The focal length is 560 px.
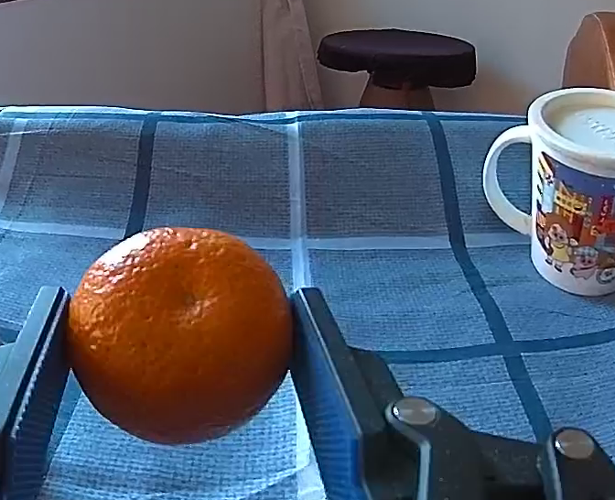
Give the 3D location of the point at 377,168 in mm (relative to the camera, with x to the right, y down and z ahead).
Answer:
(48, -53, 377)

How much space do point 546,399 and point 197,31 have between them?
6.535 feet

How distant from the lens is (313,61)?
2384 mm

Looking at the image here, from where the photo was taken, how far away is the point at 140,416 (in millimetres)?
98

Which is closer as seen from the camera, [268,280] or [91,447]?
[268,280]

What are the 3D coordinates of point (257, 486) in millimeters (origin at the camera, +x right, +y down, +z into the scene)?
(-14, 88, 196)

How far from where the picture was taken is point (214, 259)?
0.356 feet

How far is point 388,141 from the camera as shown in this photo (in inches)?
15.12

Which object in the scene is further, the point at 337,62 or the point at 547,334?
the point at 337,62

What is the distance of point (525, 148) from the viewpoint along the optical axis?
353mm

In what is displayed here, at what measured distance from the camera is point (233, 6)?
2112 millimetres

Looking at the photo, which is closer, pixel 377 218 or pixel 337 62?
pixel 377 218

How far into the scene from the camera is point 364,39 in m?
2.01

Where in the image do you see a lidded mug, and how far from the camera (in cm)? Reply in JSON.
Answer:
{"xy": [591, 194], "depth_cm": 27.3}

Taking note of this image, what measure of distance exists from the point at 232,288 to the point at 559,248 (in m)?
0.26

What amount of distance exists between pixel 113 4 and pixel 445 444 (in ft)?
5.82

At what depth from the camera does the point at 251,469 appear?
0.21 m

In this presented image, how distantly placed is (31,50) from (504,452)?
5.140ft
